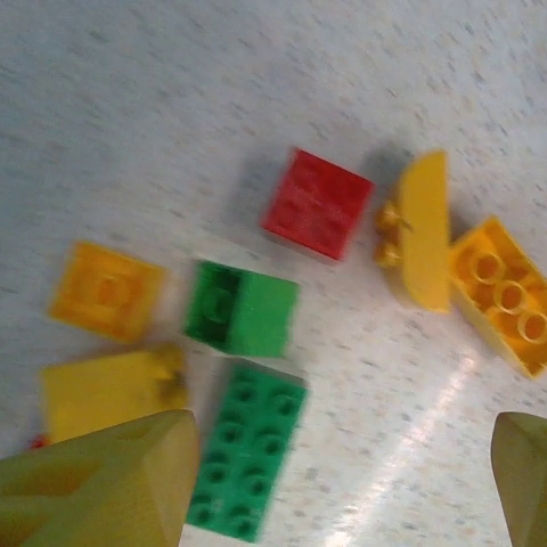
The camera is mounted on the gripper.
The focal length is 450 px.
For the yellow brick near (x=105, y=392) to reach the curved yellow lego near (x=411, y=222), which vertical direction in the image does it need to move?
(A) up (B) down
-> (A)
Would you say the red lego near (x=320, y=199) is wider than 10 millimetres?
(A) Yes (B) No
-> (A)
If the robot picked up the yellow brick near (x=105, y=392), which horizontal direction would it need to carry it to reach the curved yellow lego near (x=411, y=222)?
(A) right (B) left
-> (A)
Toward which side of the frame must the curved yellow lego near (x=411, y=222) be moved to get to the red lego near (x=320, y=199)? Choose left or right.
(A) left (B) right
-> (A)
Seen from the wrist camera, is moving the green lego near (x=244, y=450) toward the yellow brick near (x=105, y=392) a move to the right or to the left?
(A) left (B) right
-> (A)
